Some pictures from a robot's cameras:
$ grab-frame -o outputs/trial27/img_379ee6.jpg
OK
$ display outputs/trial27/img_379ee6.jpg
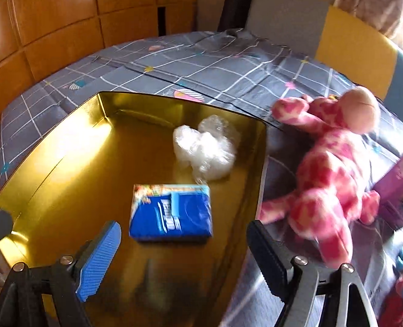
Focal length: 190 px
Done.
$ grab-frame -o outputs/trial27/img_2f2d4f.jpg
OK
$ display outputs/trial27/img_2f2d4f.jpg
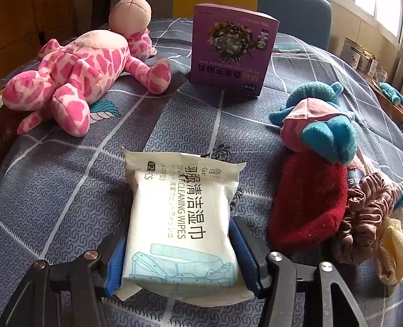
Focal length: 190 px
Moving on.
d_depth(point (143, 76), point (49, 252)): 13.3 cm
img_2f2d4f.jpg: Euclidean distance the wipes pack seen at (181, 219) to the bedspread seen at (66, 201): 9.4 cm
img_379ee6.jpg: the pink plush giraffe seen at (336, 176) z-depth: 14.3 cm
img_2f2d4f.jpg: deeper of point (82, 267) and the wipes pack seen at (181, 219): the wipes pack seen at (181, 219)
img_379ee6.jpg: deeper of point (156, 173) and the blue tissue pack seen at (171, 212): point (156, 173)
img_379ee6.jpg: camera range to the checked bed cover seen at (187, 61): 47.2 cm
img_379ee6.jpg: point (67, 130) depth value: 22.8 cm
